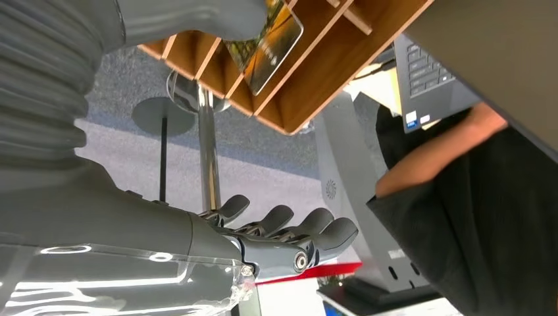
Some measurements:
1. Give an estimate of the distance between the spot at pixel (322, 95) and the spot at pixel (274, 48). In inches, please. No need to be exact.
2 inches.
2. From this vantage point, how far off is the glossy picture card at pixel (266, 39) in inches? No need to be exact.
7 inches.
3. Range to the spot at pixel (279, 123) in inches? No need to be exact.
9 inches.
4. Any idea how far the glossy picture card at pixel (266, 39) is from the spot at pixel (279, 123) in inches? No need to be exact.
3 inches.
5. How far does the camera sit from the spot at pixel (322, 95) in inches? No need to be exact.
8 inches.
